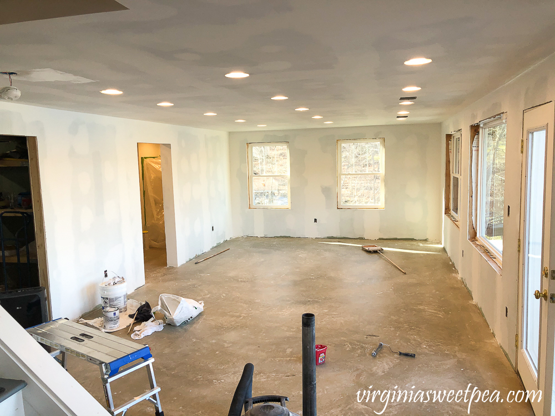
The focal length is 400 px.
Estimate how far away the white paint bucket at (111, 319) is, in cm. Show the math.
Edges: (110, 307), (110, 329)
True size ≈ 23.5 cm
Apparent size = 329 - 307 = 22 px
Distance from the camera = focal length * true size / apparent size = 400 * 23.5 / 22 = 427.3 cm
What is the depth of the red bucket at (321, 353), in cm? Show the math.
Edges: (320, 344), (320, 364)
True size ≈ 17.2 cm
Apparent size = 364 - 344 = 20 px
Distance from the camera = focal length * true size / apparent size = 400 * 17.2 / 20 = 344.0 cm
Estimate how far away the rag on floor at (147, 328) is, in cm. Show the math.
Edges: (130, 335), (163, 322)
True size ≈ 37.1 cm
Apparent size = sqrt((163 - 130)^2 + (335 - 322)^2) = 35 px
Distance from the camera = focal length * true size / apparent size = 400 * 37.1 / 35 = 424.0 cm
